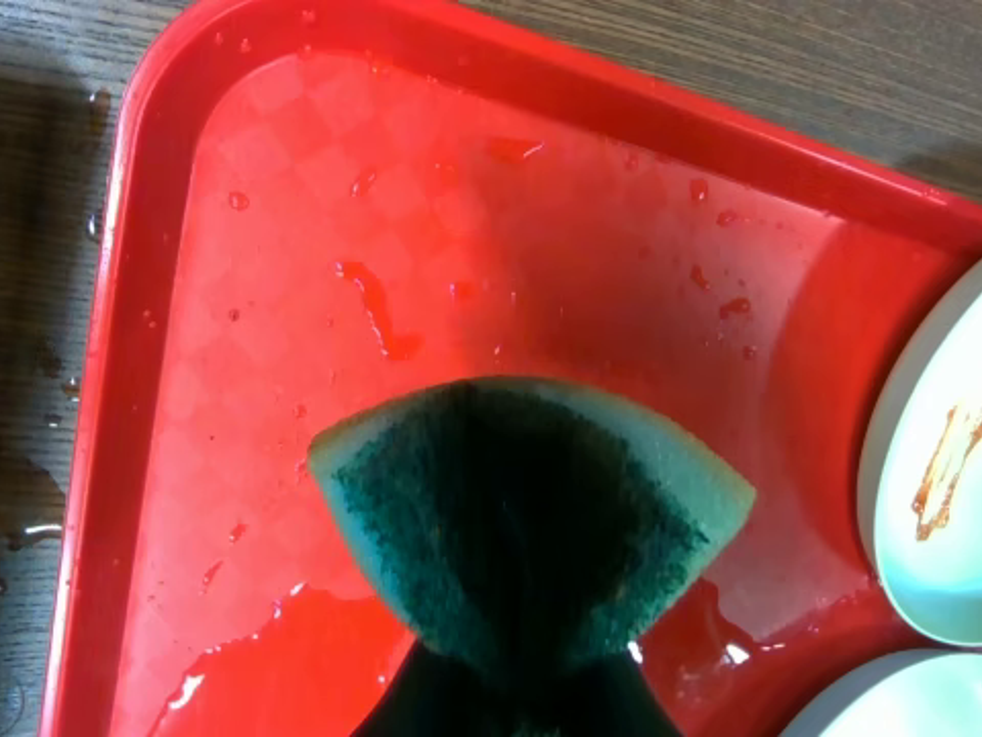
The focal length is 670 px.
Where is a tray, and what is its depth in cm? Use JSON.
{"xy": [426, 205], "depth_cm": 17.4}
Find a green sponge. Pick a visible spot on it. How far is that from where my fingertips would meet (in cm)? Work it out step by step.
Where the fingertips would meet: at (519, 606), depth ≈ 9.5 cm
Green sponge: at (539, 510), depth ≈ 6.4 cm
Forward = object depth − fingertip depth = 6.4 − 9.5 = -3.1 cm
Right of the fingertips ≈ 0.2 cm
Down from the fingertips ≈ -2.0 cm
Total distance = √(forward² + right² + down²) = √((-3.1)² + 0.2² + (-2.0)²) = 3.7 cm
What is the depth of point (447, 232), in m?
0.177
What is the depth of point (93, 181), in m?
0.152
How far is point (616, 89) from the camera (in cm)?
16.9
